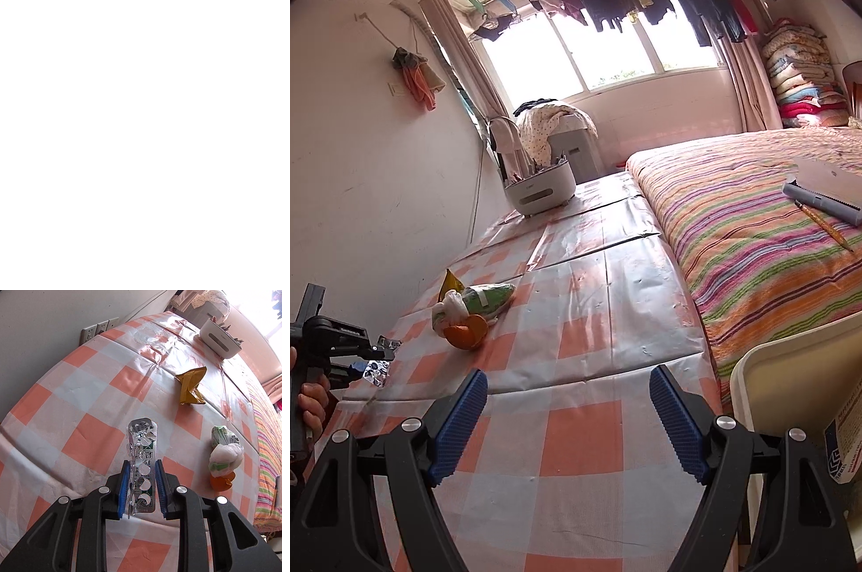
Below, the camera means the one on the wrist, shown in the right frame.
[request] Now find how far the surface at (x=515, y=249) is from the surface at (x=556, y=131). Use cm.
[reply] roughly 166.3 cm
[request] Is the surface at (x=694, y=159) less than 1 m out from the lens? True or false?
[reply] true
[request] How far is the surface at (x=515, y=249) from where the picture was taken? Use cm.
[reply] roughly 59.7 cm
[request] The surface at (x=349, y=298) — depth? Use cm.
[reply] roughly 55.1 cm
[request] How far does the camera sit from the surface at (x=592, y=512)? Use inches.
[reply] roughly 4.5 in
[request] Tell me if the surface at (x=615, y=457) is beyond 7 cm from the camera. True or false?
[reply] true
